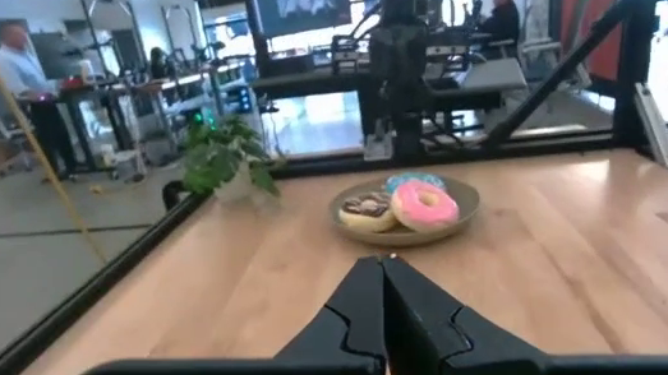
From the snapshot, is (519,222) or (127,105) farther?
(127,105)

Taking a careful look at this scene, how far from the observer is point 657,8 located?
24.08 inches

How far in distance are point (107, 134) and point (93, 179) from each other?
0.42 m

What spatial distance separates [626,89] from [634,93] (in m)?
0.01

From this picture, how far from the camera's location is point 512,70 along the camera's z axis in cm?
119.7

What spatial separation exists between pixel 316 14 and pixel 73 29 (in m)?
4.01

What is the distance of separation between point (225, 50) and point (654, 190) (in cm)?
436.6

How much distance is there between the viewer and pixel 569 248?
1.398ft

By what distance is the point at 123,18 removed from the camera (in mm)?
4029

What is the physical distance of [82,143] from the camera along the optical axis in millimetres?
3452

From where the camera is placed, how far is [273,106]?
127.1cm

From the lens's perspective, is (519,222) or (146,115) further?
(146,115)

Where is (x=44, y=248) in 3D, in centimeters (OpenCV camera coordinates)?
(-173.2, 36.3, 245.3)

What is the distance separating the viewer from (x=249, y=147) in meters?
0.68

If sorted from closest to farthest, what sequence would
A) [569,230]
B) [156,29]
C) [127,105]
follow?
[569,230], [127,105], [156,29]

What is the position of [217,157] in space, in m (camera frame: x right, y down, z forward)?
(-0.181, -0.046, 0.645)

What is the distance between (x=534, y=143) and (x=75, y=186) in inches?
153.31

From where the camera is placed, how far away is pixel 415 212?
0.47m

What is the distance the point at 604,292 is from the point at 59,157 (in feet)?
13.82

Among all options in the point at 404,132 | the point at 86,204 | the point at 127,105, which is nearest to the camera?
the point at 404,132

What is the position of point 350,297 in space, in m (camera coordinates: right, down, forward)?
(0.003, 0.021, 0.078)

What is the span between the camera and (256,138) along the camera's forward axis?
2.292ft

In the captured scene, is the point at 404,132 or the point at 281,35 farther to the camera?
the point at 281,35
